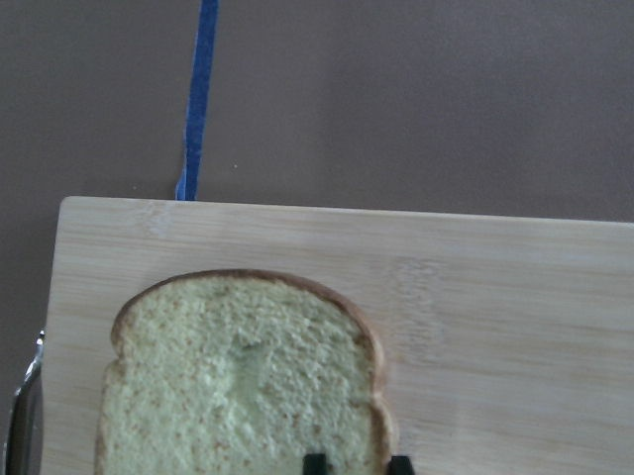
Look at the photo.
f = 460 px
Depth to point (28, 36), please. 25.1 centimeters
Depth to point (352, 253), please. 17.6 centimeters
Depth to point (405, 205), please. 18.9 centimeters
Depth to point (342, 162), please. 19.7 centimeters
